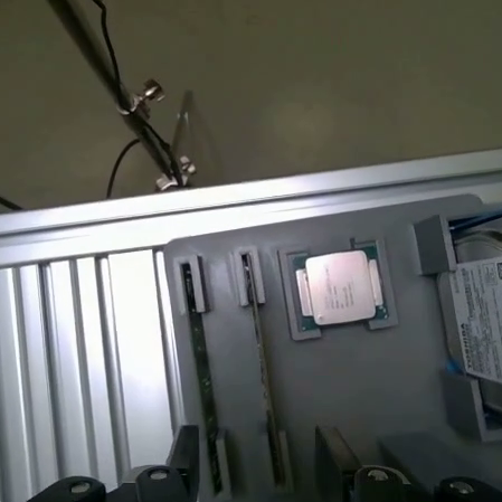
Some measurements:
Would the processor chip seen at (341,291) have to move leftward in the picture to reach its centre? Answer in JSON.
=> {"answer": "yes"}
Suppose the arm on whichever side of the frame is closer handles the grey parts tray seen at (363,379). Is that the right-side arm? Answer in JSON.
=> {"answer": "yes"}
